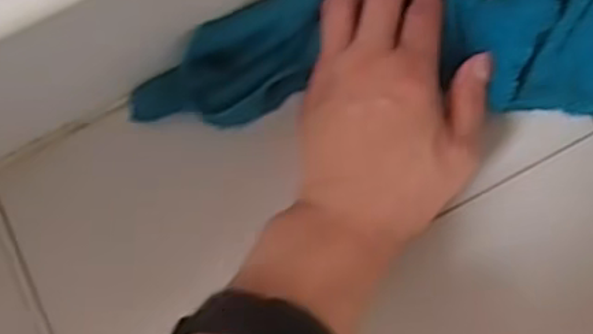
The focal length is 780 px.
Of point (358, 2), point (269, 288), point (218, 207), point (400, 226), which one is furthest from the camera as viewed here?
point (218, 207)

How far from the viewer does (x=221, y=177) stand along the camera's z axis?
42.8 centimetres

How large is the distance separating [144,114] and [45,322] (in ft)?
0.383

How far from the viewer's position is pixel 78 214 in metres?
0.428

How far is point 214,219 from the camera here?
0.425m

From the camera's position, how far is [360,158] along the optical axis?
0.352m

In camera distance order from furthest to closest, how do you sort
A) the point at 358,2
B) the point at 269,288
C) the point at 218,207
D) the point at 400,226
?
the point at 218,207
the point at 358,2
the point at 400,226
the point at 269,288

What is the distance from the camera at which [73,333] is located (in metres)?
0.425

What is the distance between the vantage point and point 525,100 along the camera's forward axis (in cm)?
39.4

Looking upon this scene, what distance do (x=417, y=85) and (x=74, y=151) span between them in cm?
18.8

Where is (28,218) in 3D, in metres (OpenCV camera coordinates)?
(-0.138, 0.026, 0.436)

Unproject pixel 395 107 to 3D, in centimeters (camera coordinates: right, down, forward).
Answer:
(4.5, -2.7, 35.6)

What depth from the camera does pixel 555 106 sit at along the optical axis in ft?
1.295

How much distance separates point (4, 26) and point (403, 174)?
18.1 centimetres

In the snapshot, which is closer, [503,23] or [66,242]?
[503,23]

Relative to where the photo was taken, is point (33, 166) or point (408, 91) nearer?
point (408, 91)

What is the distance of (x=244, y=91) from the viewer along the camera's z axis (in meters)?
0.404

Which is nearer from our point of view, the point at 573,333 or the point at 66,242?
the point at 573,333

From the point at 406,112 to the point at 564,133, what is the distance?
0.101m

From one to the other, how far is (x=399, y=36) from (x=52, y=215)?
0.668 feet

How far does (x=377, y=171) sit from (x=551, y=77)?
11.7 cm

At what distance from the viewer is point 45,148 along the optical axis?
1.438 ft

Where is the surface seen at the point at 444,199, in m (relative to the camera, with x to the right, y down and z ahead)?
(0.068, 0.015, 0.353)
